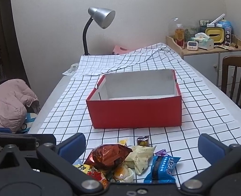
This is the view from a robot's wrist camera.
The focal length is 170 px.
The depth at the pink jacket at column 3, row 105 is 103.2cm.
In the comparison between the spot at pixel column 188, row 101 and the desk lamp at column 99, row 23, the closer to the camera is the spot at pixel column 188, row 101.
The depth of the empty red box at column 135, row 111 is 50.8cm.
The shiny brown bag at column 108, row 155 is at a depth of 35.6cm.
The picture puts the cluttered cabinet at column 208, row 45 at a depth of 109.7cm.
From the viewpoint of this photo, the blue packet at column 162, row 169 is 34.1cm away.
